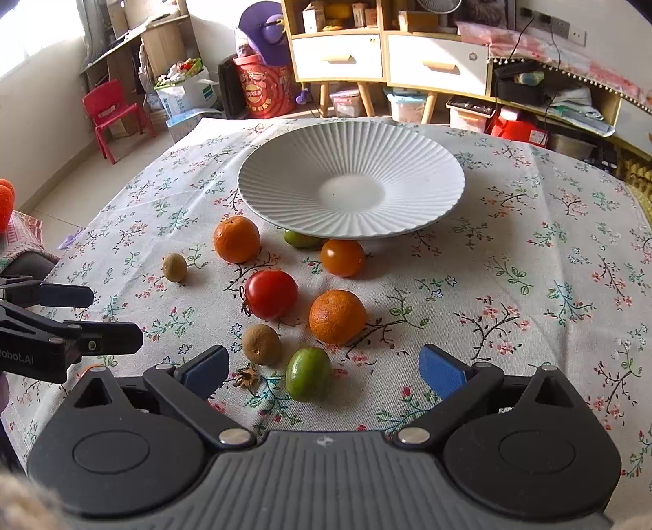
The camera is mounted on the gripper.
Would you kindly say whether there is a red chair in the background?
Yes, there is.
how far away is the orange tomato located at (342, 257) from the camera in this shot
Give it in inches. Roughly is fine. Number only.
9
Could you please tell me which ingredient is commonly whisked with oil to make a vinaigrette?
Vinegar.
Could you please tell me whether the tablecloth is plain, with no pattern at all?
No, it has a floral pattern.
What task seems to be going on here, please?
The gripper seems to be getting ready to pick up the produce on the table, perhaps to put it on the plate.
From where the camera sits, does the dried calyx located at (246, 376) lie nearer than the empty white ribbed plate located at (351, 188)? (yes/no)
Yes.
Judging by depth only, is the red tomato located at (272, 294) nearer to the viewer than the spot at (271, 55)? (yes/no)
Yes.
